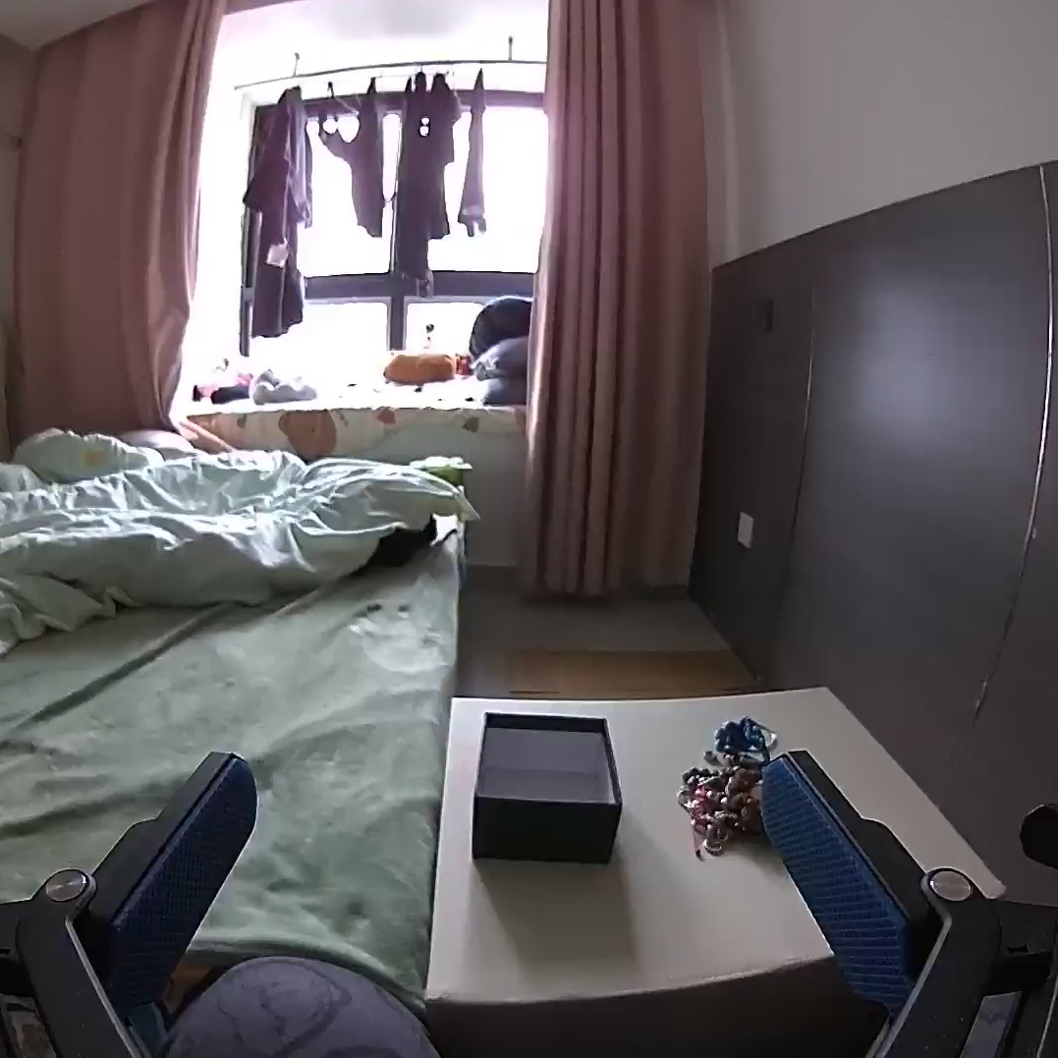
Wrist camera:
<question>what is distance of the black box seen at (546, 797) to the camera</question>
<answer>roughly 41.6 cm</answer>
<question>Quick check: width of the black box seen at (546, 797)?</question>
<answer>roughly 10.6 cm</answer>
